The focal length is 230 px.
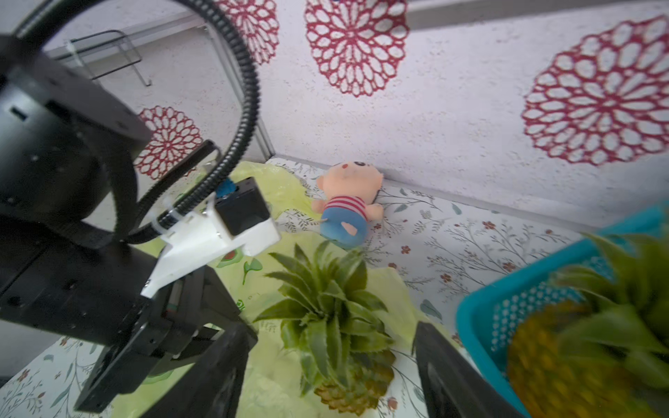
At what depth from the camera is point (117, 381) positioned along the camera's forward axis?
130 millimetres

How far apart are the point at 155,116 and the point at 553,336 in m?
0.755

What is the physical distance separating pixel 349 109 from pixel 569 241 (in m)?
0.439

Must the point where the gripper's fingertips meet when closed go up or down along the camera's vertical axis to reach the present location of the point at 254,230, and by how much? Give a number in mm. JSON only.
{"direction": "up", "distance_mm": 35}

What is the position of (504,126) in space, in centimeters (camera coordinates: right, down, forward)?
(27.8, -11.8, 37.5)

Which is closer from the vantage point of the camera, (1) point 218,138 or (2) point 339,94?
(2) point 339,94

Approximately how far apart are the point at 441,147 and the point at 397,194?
12.2 centimetres

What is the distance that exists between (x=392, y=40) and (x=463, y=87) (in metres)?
0.136

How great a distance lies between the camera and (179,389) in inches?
2.49

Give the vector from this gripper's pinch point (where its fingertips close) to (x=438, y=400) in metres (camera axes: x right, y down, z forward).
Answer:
(0.036, 0.012, -0.015)

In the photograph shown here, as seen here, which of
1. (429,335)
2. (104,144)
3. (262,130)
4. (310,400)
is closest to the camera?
(429,335)

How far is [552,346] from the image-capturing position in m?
0.187

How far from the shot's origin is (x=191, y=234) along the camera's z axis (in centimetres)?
15.7

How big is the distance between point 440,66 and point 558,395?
39.5 centimetres

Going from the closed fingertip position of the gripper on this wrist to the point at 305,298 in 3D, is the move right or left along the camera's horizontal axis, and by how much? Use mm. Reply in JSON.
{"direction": "left", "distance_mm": 21}

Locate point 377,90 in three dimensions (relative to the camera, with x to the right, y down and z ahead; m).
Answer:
(0.089, -0.210, 0.459)

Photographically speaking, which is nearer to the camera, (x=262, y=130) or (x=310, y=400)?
(x=310, y=400)

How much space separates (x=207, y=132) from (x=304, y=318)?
0.630 m

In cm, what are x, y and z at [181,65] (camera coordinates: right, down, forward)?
(-36.3, -31.3, 56.3)

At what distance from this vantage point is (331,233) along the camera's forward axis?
15.52 inches

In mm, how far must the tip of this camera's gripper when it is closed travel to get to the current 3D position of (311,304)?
91

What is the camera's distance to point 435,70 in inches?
15.07

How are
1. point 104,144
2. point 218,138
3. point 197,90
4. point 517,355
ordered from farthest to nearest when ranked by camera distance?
point 218,138, point 197,90, point 517,355, point 104,144

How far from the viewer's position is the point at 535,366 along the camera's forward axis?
0.201 meters

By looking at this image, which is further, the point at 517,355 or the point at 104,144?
the point at 517,355

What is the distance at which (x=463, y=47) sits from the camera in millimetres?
343

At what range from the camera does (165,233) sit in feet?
0.502
